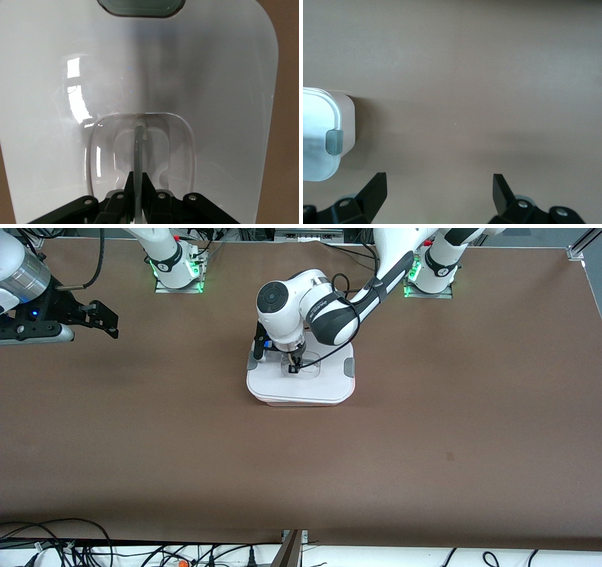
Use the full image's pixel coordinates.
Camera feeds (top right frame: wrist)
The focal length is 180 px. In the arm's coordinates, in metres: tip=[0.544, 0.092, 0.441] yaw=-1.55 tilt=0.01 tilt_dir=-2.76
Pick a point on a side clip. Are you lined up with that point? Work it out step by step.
Side clip: pixel (334, 142)
Where the gripper would land: (448, 114)
Offset right in the image ≈ -0.284 m
Offset up in the image ≈ -0.044 m
Image right, in the arm's axes = (cos(yaw), sin(yaw)) = (cos(-1.55), sin(-1.55)) = (0.021, -1.000)
Image up, in the arm's axes = (-sin(yaw), cos(yaw)) = (1.000, 0.021)
Move = offset right × image right + offset up × image up = -0.284 × (0.021, -1.000) + (-0.044) × (1.000, 0.021) = (-0.050, 0.283) m
New position = tip + move = (0.544, 0.092) + (-0.050, 0.283) = (0.494, 0.375) m
Length of the move = √((-0.050)² + 0.283²) = 0.287 m
Lined up (within 0.02 m)? 0.287 ≥ 0.02, so no
